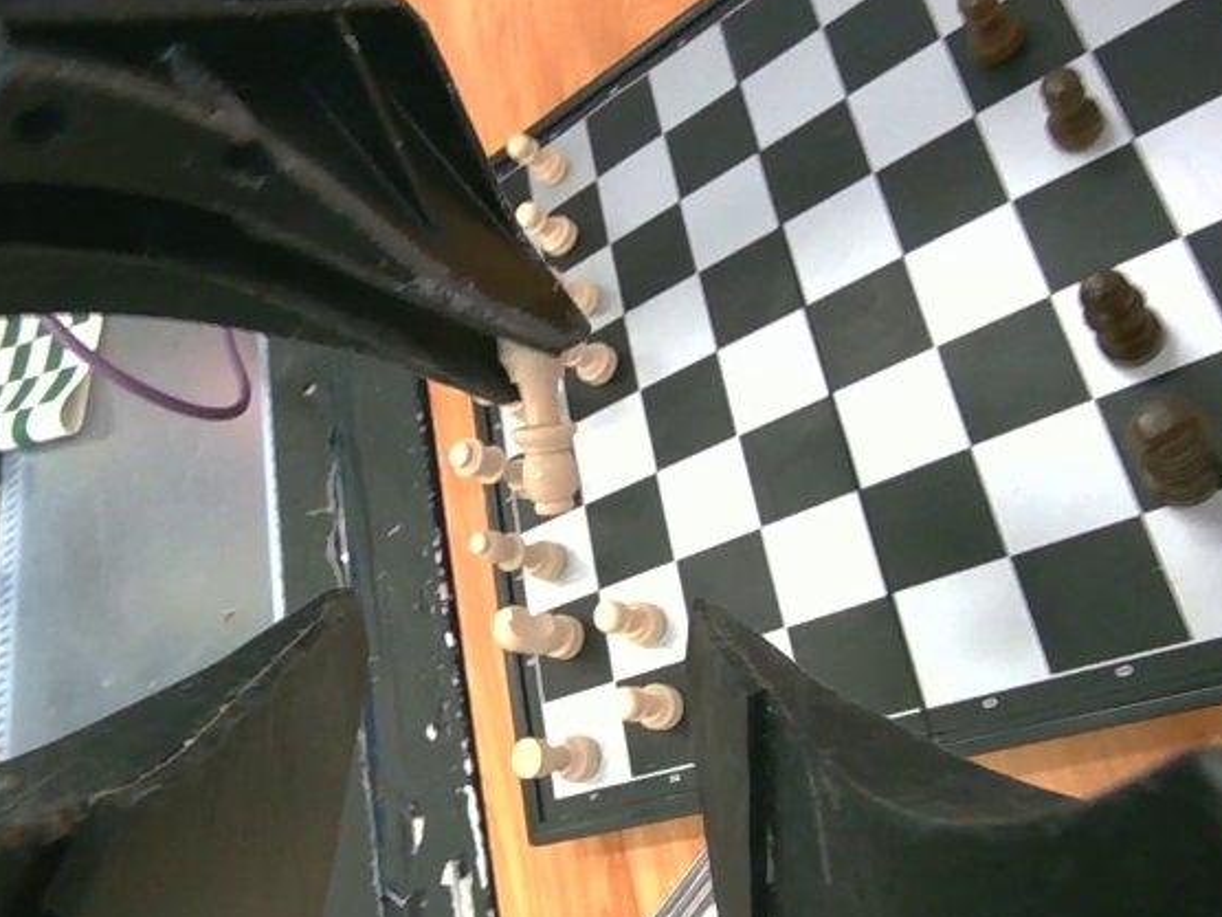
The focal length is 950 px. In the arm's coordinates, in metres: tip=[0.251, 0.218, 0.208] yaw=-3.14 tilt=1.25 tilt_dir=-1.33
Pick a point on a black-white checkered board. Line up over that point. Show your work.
Black-white checkered board: pixel (858, 473)
Spot straight below the gripper: (892, 697)
Offset right in the picture ≈ -0.003 m
Offset up in the picture ≈ 0.072 m
Picture right, in the arm's axes = (cos(yaw), sin(yaw)) = (cos(-3.14), sin(-3.14)) = (-1.000, -0.002)
Picture up, in the arm's axes = (-sin(yaw), cos(yaw)) = (0.002, -1.000)
Move = offset right · picture right + offset up · picture up = -0.003 · (-1.000, -0.002) + 0.072 · (0.002, -1.000) = (0.003, -0.072) m
Target = tip + move = (0.251, 0.218) + (0.003, -0.072) = (0.254, 0.146) m
Length of the move = √(0.003² + (-0.072)²) = 0.072 m
Lined up already (within 0.02 m)? 0.072 ≥ 0.02, so no
